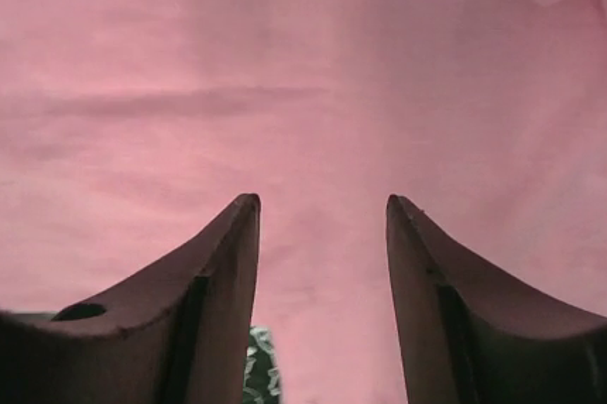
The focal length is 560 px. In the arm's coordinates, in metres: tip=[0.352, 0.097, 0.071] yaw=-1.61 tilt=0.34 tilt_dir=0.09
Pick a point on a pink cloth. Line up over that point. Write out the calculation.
Pink cloth: at (486, 6)
Where the gripper would land: (329, 110)
Gap right in the image ≈ 0.050 m
Gap up in the image ≈ 0.039 m
Image right, in the arm's axes = (cos(yaw), sin(yaw)) = (cos(-1.61), sin(-1.61)) = (-0.039, -0.999)
Image up, in the arm's axes = (-sin(yaw), cos(yaw)) = (0.999, -0.039)
Move = gap right × image right + gap up × image up = 0.050 × (-0.039, -0.999) + 0.039 × (0.999, -0.039) = (0.037, -0.051) m
New position = tip + move = (0.352, 0.097) + (0.037, -0.051) = (0.389, 0.046) m
Distance to move = √(0.037² + (-0.051)²) = 0.063 m
Already lined up (within 0.02 m)? 0.063 ≥ 0.02, so no
